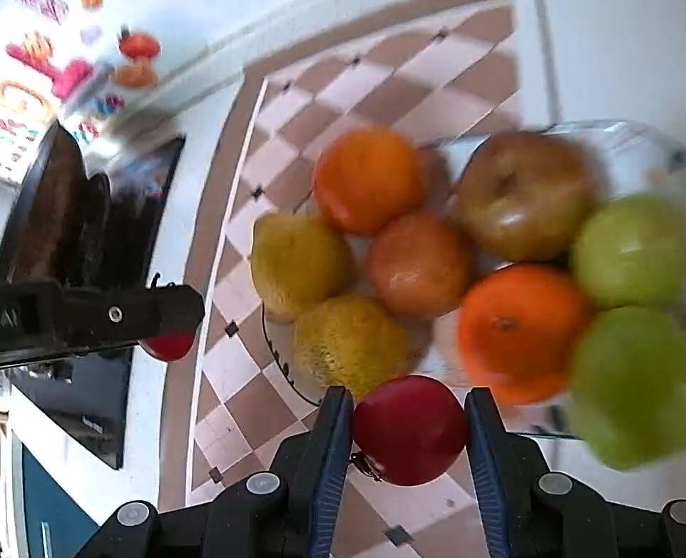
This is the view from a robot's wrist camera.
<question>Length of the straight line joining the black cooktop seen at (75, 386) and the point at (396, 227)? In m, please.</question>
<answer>0.542 m</answer>
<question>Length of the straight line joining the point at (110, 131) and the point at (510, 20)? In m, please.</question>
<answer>0.631 m</answer>
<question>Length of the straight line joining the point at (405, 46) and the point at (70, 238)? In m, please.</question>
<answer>0.398 m</answer>
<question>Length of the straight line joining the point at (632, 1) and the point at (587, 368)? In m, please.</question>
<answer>0.279 m</answer>
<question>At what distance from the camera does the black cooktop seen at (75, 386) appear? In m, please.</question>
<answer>0.525 m</answer>
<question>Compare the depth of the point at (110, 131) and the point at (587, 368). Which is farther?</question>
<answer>the point at (110, 131)</answer>
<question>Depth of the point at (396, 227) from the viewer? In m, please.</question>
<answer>0.213 m</answer>
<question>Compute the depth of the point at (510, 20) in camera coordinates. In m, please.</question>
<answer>0.279 m</answer>
